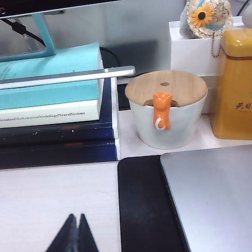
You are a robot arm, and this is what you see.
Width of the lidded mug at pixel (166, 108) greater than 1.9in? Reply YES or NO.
YES
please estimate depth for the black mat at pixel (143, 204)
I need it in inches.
10.3in
